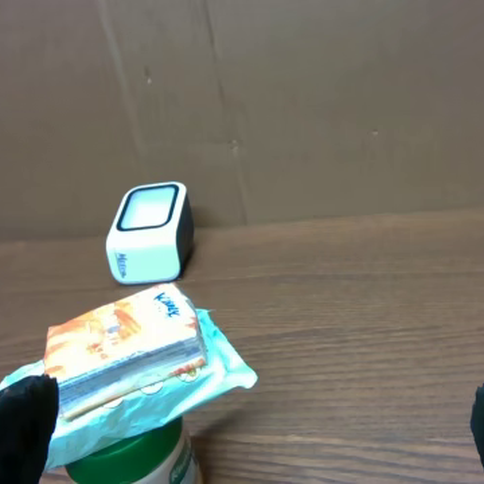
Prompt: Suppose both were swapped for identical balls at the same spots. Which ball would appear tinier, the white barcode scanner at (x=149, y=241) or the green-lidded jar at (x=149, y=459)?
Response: the white barcode scanner

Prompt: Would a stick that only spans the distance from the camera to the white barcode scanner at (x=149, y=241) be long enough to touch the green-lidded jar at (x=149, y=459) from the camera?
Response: yes

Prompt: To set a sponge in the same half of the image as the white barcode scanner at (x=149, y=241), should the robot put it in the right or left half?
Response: left

